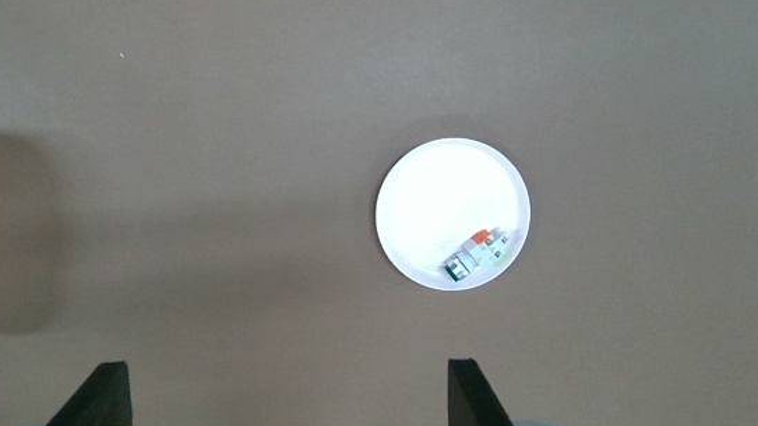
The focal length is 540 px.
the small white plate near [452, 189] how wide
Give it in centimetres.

18.4 centimetres

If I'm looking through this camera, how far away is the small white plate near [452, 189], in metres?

0.653 metres

